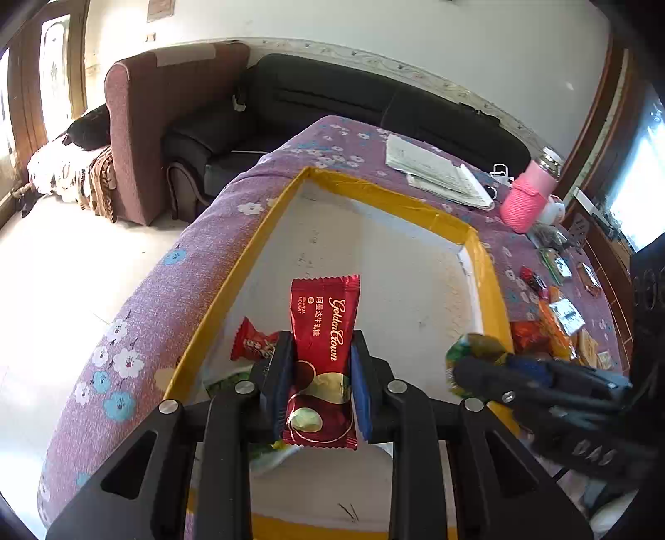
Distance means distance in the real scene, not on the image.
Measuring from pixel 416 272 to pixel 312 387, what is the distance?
193mm

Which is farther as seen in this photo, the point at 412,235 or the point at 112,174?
the point at 112,174

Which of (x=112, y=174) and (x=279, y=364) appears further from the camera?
(x=112, y=174)

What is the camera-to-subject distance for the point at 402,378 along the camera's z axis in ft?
0.58

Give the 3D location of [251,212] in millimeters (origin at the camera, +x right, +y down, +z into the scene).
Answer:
(-71, -62, 253)

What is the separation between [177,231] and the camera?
120.4cm

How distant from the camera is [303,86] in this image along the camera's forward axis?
3.764 feet

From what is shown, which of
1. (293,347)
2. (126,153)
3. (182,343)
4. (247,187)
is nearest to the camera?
(293,347)

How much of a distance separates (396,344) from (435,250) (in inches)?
5.72

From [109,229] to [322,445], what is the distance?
160.4cm

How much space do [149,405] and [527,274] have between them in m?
0.47

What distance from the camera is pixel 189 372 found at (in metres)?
0.13

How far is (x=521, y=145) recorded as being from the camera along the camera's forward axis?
1.10 m

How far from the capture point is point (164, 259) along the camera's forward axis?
0.20m

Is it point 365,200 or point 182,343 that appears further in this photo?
point 365,200

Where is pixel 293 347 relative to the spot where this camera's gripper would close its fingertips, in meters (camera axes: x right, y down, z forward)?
(-0.012, -0.002, -0.021)

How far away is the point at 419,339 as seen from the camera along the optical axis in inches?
8.08

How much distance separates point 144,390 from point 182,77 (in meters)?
1.31

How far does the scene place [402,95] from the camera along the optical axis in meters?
1.11

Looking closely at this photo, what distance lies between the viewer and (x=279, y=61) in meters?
1.09

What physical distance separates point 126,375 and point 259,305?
4.51 inches

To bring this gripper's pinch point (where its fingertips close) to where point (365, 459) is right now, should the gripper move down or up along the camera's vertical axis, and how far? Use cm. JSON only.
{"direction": "down", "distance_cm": 8.8}

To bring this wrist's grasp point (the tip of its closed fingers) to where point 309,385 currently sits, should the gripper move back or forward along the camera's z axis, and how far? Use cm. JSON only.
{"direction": "back", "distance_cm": 2.7}

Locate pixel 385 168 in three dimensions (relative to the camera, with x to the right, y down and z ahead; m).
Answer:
(0.113, -0.181, 0.411)

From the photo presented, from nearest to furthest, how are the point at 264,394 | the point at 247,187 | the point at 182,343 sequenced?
the point at 264,394 < the point at 182,343 < the point at 247,187

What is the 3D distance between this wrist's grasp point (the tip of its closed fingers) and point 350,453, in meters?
0.09

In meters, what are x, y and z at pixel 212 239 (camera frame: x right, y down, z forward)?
(-0.099, -0.031, 0.221)
